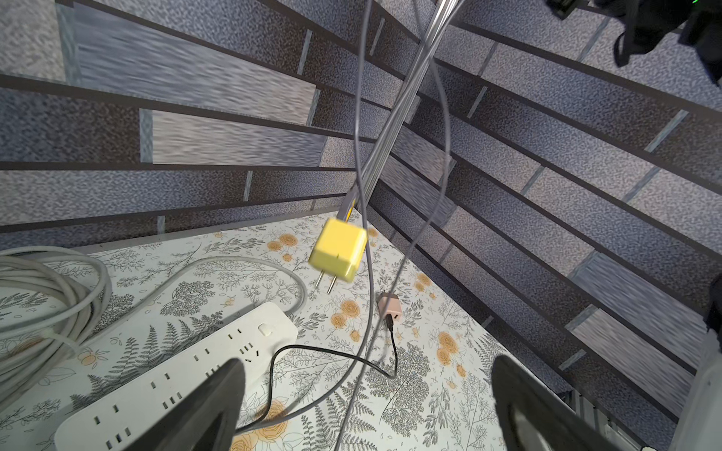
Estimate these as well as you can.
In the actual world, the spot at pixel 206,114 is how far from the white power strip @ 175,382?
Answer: 14.3 in
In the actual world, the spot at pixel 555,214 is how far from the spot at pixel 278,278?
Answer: 23.5 in
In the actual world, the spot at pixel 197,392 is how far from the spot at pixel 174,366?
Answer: 11.1 in
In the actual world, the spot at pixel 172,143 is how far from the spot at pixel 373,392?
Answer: 19.0 in
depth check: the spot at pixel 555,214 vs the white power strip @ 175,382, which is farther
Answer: the spot at pixel 555,214
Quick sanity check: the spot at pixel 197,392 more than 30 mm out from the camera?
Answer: yes
